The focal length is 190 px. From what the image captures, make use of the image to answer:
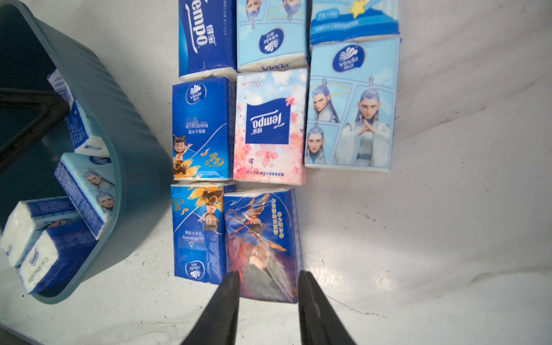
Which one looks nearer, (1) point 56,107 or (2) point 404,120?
(2) point 404,120

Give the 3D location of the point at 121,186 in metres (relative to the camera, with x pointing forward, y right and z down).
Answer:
(0.129, -0.097, 0.009)

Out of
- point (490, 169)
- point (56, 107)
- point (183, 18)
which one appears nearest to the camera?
point (490, 169)

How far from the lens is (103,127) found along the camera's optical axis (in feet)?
0.440

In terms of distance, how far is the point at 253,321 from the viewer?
0.173 m

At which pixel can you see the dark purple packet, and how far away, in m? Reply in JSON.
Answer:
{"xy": [263, 238], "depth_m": 0.136}

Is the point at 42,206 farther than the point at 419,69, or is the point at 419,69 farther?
the point at 42,206

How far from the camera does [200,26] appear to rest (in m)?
0.148

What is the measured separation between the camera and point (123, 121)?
0.531 feet

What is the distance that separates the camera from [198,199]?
15.2 cm

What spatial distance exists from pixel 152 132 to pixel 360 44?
20.1 centimetres

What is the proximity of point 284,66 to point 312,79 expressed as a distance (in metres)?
0.024

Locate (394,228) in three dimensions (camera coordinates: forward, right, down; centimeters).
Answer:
(13.5, 8.9, 3.6)

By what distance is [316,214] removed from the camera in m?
0.153

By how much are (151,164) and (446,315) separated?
0.238 m

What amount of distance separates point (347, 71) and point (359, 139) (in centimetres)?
3.9

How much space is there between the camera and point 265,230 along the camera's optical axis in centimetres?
13.6

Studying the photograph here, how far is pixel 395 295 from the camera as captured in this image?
13.6 centimetres
